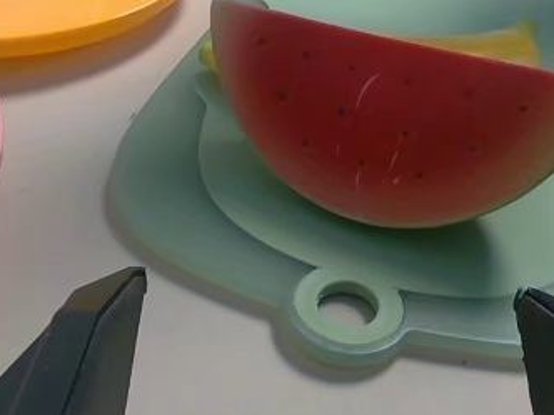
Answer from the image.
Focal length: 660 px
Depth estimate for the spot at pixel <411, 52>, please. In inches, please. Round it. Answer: It's about 8 inches away.
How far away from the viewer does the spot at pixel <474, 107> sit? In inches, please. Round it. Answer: It's roughly 8 inches from the lens.
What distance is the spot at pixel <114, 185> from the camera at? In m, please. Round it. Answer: Its depth is about 0.26 meters.
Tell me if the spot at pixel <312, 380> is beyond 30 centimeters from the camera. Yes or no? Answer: no
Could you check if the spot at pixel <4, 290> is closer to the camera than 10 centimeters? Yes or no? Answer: no
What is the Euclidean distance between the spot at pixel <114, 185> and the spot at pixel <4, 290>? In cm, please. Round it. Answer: Straight line: 6 centimeters.
